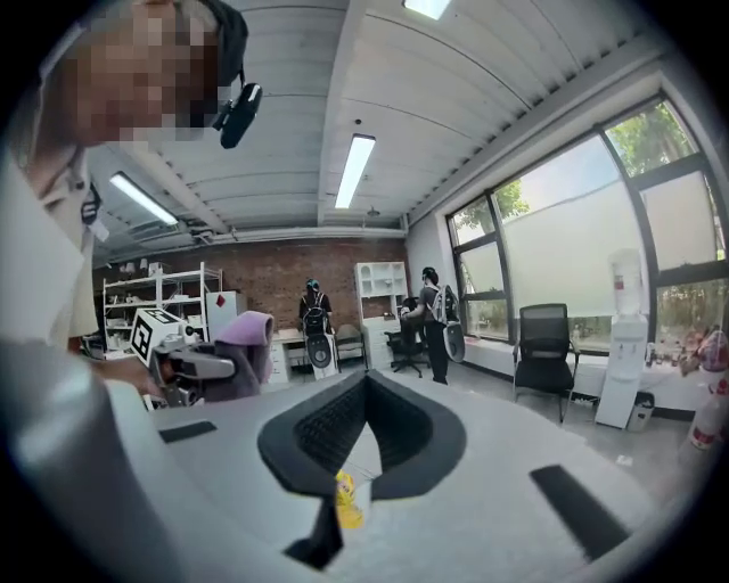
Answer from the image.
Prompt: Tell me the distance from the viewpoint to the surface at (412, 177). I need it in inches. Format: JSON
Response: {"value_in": 88.9}

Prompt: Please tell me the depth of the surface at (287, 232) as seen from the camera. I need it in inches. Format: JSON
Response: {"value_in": 112.3}

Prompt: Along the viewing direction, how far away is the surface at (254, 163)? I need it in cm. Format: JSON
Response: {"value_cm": 156.5}

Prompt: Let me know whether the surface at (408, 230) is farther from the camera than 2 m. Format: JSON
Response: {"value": true}

